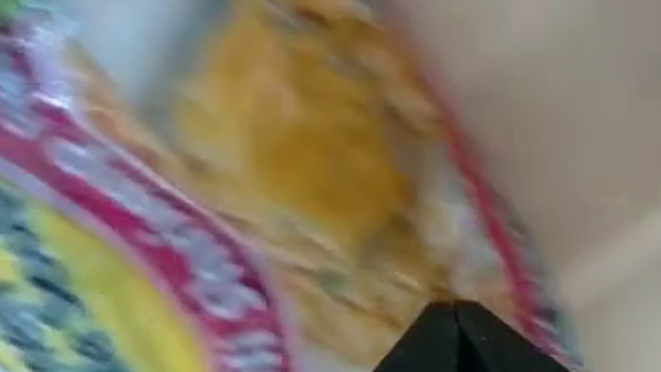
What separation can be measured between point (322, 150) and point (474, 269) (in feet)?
0.136

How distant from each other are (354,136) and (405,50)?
0.020 meters

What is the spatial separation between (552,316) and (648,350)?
0.088ft

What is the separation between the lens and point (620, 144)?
123 mm

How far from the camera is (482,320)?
0.094 meters

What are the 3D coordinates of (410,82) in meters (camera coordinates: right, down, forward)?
(0.016, -0.021, 0.122)

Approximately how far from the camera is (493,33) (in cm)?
12.0

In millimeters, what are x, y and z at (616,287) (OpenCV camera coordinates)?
(65, 23, 133)

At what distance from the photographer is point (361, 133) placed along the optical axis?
0.122 meters

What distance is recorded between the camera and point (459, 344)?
0.281 ft

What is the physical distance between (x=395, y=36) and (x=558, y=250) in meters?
0.059

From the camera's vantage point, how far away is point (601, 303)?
13.4 cm

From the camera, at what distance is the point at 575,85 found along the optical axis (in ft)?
0.396

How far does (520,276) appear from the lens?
131 mm

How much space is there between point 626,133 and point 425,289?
53 mm

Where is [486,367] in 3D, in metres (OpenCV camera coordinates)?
(0.020, 0.024, 0.077)

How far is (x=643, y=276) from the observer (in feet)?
0.431
